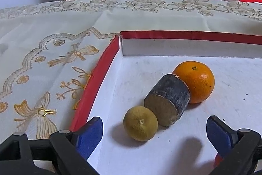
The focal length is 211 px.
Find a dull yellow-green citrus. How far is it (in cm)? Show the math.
Location: (140, 123)
Edge pixels: (125, 114), (155, 133)
Size in pixels = sqrt((155 - 125)^2 + (133 - 114)^2) = 36 px
Physical size ≈ 2.8 cm
Distance = focal length * physical size / size in pixels = 211 * 2.8 / 36 = 16.4 cm
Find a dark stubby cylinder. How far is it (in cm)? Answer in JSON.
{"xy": [167, 103], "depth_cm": 16.2}
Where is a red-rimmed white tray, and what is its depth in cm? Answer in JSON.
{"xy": [213, 37], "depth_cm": 26.4}
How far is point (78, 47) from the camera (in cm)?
28.7
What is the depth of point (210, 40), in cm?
26.5
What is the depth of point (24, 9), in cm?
50.3
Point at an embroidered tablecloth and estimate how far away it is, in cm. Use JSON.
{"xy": [17, 65], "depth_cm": 25.6}
